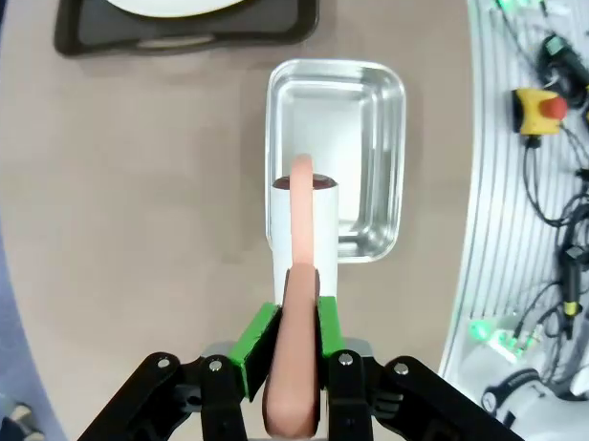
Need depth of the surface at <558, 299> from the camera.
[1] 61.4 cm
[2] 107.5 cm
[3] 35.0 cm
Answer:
1
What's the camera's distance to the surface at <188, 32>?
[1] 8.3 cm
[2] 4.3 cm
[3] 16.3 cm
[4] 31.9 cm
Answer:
4
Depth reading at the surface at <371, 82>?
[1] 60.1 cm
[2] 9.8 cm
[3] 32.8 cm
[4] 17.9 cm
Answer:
3
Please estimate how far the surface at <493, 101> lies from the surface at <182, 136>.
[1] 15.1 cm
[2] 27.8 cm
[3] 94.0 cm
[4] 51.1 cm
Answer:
4
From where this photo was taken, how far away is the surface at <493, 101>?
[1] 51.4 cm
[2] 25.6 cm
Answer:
1
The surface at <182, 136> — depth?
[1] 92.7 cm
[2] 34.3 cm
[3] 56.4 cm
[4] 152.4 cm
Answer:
2
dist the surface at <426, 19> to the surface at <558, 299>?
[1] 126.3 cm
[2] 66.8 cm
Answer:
2
